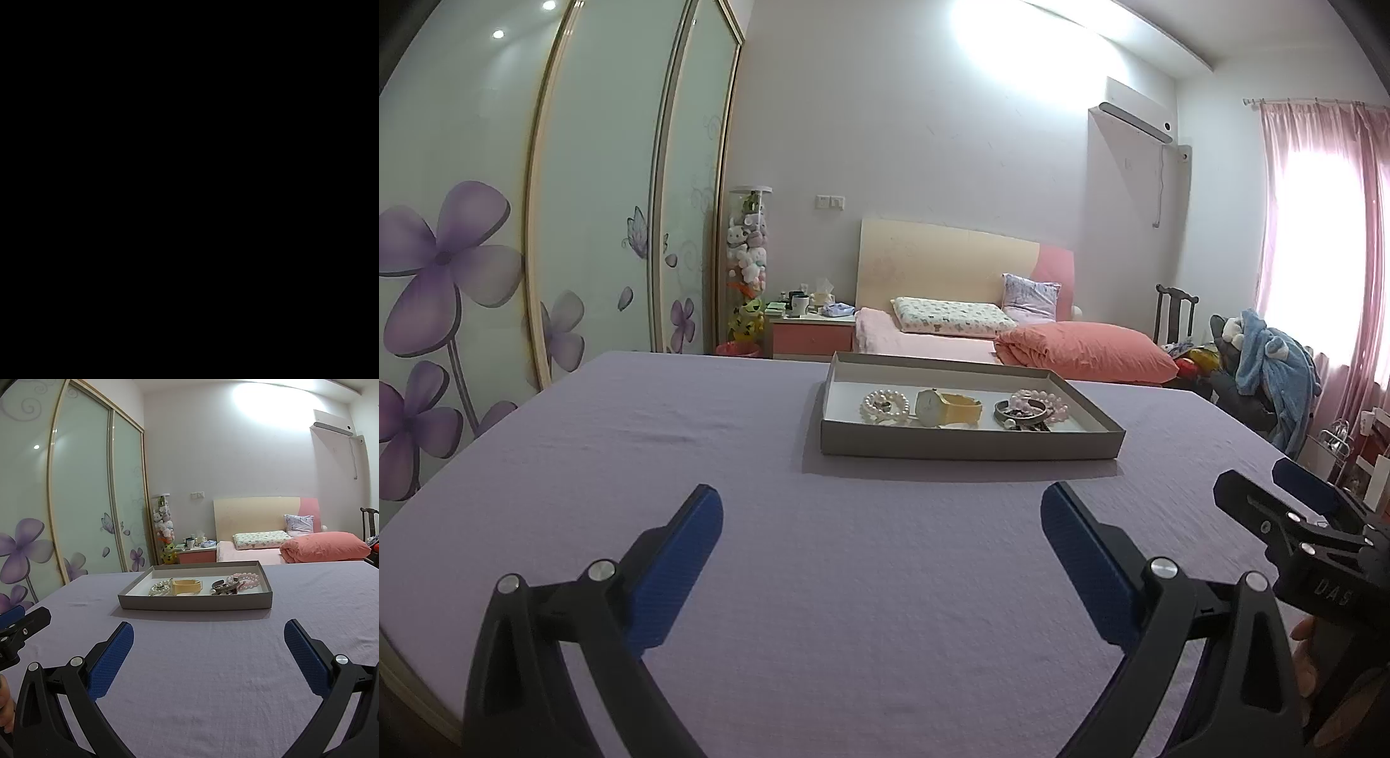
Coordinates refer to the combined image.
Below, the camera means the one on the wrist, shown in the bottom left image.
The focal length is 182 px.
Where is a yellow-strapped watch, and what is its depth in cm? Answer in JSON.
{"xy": [187, 586], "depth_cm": 40.2}
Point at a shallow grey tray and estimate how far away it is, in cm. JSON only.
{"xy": [195, 604], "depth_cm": 34.0}
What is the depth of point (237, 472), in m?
2.114
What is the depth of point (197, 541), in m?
2.279
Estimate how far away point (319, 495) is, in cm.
209.2
